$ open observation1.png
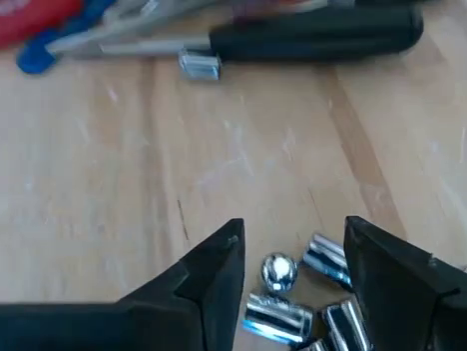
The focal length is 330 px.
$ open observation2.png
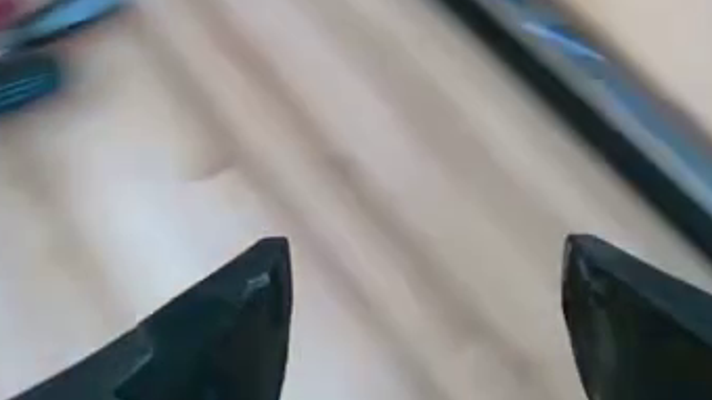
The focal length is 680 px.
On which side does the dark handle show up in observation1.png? right
